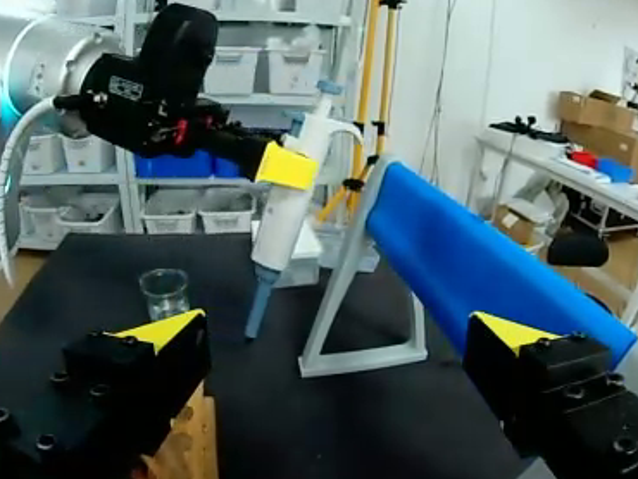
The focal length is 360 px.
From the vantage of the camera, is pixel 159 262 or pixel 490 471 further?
pixel 159 262

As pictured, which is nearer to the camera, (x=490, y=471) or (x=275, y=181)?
(x=275, y=181)

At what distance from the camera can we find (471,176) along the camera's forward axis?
8.759 ft

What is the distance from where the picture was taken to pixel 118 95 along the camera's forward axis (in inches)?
8.45

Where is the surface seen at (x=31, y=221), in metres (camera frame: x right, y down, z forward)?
(-1.758, -0.035, 1.714)

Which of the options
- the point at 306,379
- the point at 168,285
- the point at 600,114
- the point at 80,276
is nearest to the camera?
the point at 306,379

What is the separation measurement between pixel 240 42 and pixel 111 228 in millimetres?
1306

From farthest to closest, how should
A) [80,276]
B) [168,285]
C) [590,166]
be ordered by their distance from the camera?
[590,166] > [80,276] > [168,285]

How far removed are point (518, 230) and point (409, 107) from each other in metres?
1.133

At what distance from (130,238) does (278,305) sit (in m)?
0.380

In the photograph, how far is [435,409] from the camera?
0.378 m

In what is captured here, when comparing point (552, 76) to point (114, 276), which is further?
point (552, 76)

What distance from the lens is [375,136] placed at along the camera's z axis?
220.7 centimetres

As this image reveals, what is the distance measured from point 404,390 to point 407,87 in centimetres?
232.3

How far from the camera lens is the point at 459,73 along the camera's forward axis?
2.334 metres

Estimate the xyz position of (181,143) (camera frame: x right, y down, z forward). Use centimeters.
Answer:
(-9.4, -6.2, 22.9)

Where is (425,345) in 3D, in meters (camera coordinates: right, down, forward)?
(0.145, 0.152, 0.481)

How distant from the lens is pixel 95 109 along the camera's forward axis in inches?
8.52

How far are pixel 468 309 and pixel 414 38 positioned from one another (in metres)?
2.479

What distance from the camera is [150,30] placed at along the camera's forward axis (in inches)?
7.85

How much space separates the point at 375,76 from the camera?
84.91 inches

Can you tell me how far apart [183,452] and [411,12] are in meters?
2.600

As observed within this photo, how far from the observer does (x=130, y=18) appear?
1364mm
